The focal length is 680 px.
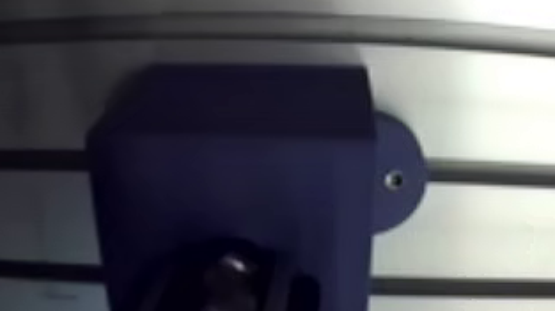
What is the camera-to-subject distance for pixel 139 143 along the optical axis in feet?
0.54

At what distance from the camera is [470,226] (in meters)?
0.25

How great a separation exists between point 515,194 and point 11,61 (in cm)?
19.3

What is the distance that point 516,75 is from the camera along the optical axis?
8.83 inches

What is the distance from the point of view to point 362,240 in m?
0.17

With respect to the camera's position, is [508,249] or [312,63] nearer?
[312,63]

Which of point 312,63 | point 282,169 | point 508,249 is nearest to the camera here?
point 282,169

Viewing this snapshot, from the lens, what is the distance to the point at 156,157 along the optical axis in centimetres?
16.7

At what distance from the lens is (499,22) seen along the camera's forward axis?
218 mm

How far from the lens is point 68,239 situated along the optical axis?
0.865 feet

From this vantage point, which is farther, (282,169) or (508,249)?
(508,249)

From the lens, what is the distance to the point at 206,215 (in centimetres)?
17.2

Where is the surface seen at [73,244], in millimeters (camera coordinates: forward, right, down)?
(264, -83, 34)

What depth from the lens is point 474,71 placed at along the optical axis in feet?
0.74

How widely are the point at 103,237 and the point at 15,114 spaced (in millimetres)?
95

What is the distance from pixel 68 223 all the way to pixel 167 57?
80 millimetres

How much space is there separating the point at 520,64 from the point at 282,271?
113mm

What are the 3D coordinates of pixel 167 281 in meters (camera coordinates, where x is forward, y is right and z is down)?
(0.162, -0.027, 0.030)

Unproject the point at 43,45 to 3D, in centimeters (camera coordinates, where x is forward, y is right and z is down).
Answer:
(23.4, -8.5, -4.1)

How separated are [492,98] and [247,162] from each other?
0.10 m

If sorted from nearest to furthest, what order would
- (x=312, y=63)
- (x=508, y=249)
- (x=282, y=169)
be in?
(x=282, y=169), (x=312, y=63), (x=508, y=249)

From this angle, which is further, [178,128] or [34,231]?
[34,231]

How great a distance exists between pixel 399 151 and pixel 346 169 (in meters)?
0.07
